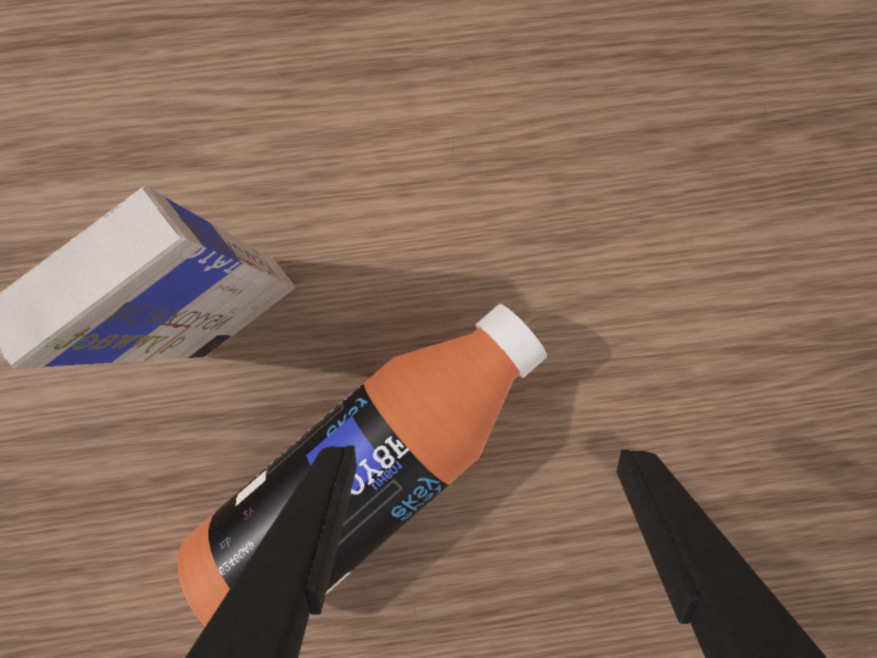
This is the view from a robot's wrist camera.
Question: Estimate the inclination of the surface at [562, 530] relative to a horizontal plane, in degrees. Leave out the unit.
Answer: 0

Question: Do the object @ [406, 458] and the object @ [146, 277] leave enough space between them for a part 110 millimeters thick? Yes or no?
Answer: no

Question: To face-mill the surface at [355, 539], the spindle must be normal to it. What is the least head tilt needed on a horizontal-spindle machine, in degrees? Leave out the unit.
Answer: 58

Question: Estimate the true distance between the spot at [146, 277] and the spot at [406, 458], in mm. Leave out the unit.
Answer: 101

